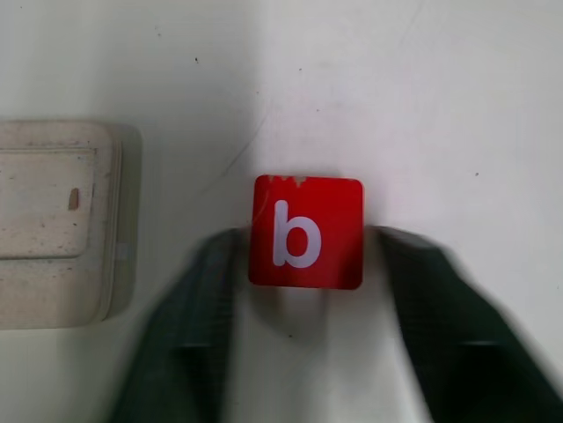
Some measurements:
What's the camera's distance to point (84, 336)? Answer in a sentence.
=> Point (84, 336) has a depth from the camera of 10.1 centimetres.
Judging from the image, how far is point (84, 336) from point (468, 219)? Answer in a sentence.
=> The real-world distance between point (84, 336) and point (468, 219) is approximately 12.4 centimetres.
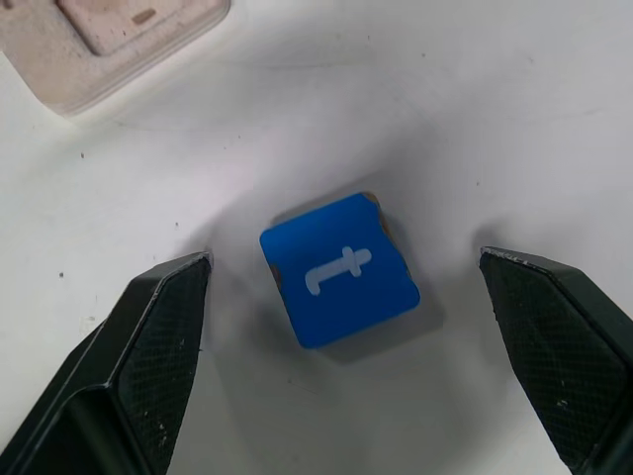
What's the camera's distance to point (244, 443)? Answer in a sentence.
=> Point (244, 443) has a depth from the camera of 9.9 centimetres.
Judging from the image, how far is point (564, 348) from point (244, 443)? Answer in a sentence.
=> The real-world distance between point (564, 348) and point (244, 443) is approximately 7.6 centimetres.
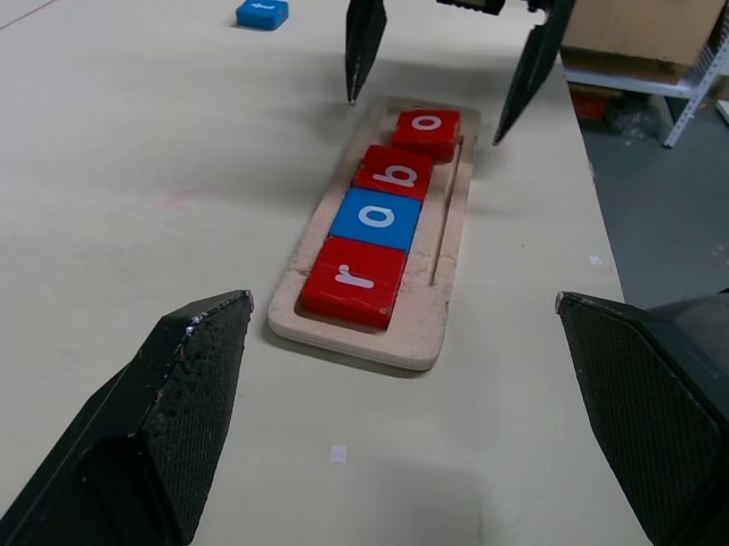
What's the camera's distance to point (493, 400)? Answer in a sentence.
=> Point (493, 400) has a depth from the camera of 14.8 centimetres.
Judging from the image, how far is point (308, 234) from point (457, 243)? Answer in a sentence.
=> The real-world distance between point (308, 234) and point (457, 243) is approximately 6.3 centimetres.
